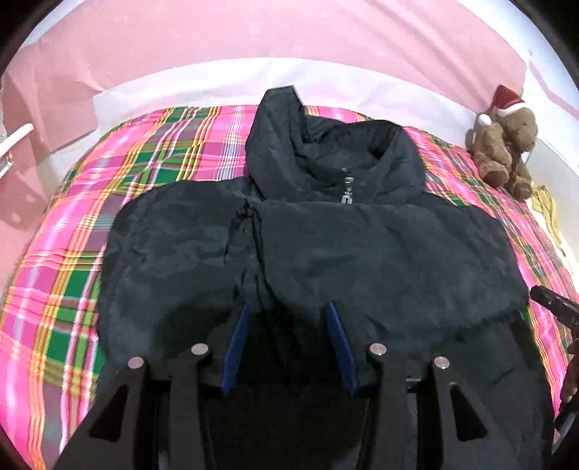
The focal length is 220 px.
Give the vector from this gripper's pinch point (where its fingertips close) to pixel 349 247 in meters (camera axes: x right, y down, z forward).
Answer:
(0.044, -0.035, 0.019)

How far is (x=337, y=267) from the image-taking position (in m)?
0.14

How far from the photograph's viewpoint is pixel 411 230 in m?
0.16

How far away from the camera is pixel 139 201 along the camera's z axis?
0.17m

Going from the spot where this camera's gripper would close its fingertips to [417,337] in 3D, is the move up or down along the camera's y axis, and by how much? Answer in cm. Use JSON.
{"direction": "down", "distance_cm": 2.3}

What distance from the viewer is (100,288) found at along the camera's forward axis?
0.423 feet

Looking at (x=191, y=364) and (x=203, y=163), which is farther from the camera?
(x=203, y=163)

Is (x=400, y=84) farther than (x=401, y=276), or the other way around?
(x=400, y=84)

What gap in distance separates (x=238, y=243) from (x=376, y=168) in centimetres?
21.3

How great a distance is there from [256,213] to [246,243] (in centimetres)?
2.4

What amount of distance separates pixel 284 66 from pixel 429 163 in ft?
1.54

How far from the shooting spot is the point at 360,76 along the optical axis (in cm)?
48.4

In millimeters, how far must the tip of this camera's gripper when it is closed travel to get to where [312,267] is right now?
30

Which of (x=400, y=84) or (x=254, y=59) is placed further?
(x=400, y=84)

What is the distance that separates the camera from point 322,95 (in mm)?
537

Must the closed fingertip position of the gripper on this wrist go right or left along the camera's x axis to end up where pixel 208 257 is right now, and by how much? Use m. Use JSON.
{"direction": "left", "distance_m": 0.054}

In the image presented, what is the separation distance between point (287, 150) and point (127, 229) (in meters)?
0.20

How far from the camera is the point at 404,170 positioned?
0.27m

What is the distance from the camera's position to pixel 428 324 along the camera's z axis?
123 millimetres

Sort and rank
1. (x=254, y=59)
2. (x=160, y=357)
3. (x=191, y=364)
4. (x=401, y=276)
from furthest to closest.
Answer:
(x=254, y=59) → (x=401, y=276) → (x=160, y=357) → (x=191, y=364)

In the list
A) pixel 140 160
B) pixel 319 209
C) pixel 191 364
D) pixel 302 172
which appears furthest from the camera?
pixel 140 160

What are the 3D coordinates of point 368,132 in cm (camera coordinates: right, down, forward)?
(14.5, -20.4, 33.4)

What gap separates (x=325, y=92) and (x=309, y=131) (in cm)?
33.0

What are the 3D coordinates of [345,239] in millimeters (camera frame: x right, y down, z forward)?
(41, -6, 152)

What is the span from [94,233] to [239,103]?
0.53m

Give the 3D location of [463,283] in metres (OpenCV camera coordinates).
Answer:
(0.146, 0.029, 0.140)

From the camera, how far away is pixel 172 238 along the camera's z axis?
15.2 cm
